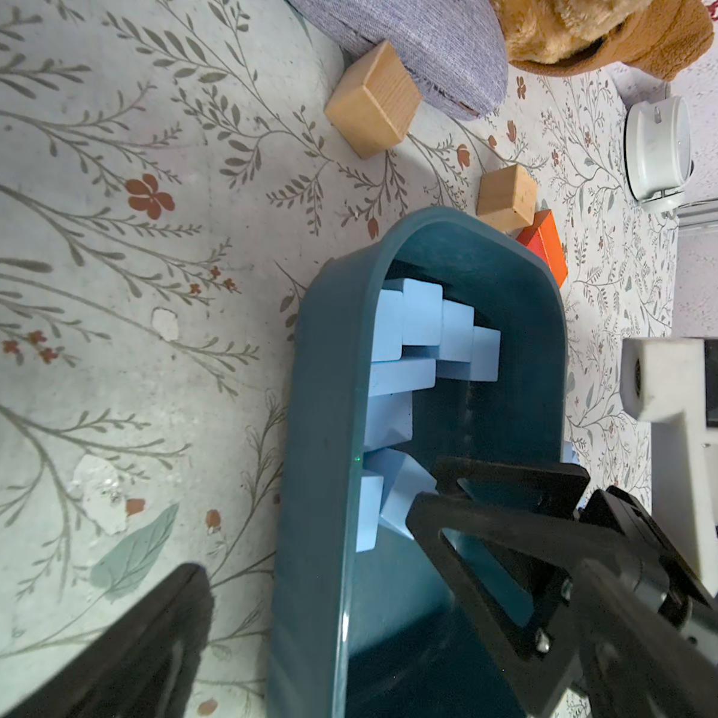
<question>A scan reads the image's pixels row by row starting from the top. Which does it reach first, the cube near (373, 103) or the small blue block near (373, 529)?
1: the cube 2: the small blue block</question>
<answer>1</answer>
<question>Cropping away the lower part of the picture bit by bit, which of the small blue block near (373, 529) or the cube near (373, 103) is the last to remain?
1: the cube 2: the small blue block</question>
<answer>1</answer>
